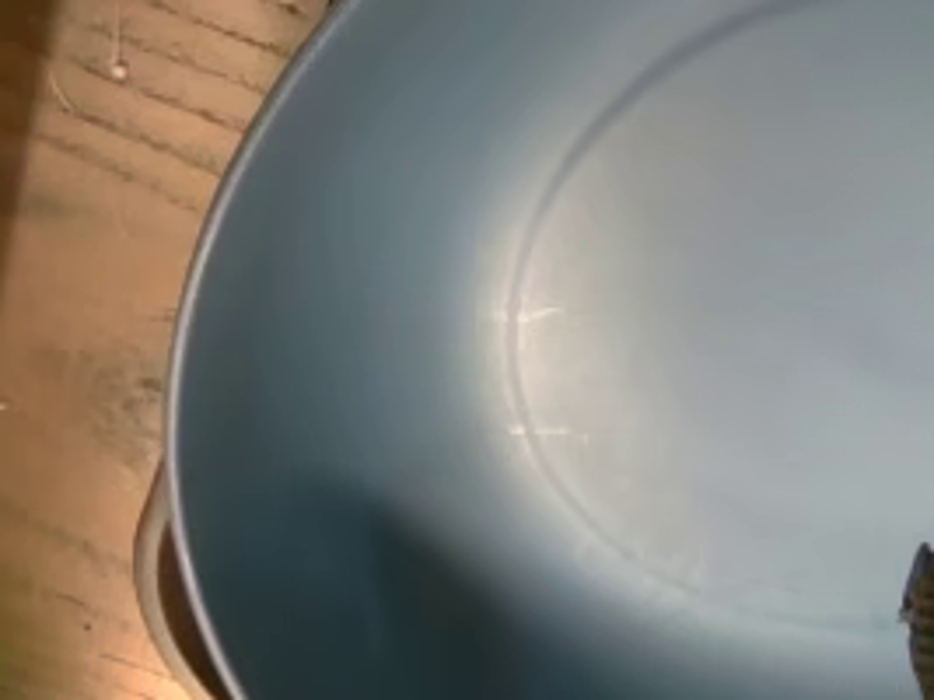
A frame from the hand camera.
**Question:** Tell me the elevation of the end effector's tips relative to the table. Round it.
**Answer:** To bring its tips level with the table, the hand must descend 9 cm.

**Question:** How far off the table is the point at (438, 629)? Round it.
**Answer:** Relative to the table, the height of the point at (438, 629) is 2 cm.

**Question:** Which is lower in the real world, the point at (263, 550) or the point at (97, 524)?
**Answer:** The one that's lower is the point at (97, 524).

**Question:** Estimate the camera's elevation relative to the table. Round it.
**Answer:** The camera is 16 cm above the table.

